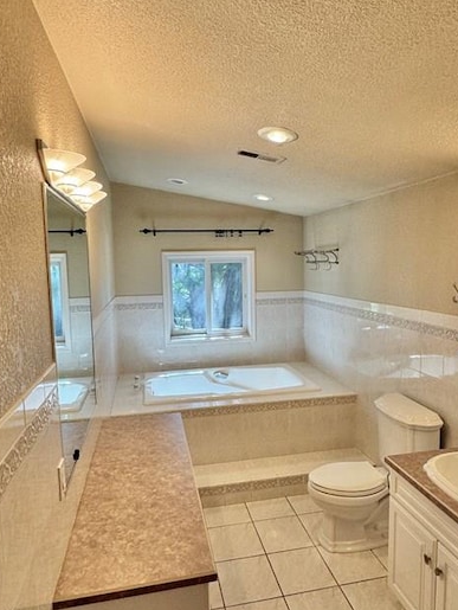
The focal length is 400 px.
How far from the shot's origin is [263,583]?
223cm

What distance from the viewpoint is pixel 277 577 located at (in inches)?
89.3

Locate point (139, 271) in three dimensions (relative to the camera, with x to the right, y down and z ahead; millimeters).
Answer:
(-937, -345, 4180)

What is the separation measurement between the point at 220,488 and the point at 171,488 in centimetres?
130

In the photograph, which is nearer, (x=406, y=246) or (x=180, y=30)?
(x=180, y=30)

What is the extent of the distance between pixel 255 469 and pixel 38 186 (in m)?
2.62

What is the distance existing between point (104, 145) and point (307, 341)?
2869 millimetres

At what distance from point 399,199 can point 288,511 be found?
2312 mm

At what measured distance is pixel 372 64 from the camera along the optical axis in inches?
47.3

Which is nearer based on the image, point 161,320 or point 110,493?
point 110,493

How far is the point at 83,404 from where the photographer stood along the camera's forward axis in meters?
1.83

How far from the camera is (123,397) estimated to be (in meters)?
3.45

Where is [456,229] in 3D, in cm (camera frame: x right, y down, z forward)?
(128, -43, 228)

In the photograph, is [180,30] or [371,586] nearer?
[180,30]

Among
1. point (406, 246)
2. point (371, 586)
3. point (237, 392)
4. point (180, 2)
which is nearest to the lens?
point (180, 2)

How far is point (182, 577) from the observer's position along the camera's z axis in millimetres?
1232

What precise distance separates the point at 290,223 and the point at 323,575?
10.7ft

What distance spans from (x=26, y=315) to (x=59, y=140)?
811mm

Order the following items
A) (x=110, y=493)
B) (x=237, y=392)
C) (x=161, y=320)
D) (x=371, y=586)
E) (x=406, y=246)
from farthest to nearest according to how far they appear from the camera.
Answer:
(x=161, y=320)
(x=237, y=392)
(x=406, y=246)
(x=371, y=586)
(x=110, y=493)

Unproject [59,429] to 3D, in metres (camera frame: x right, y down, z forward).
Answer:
(-0.57, 0.42, 1.35)

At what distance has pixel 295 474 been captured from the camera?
3034 mm

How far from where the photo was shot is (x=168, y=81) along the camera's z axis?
152cm

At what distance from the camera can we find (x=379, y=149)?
2003mm
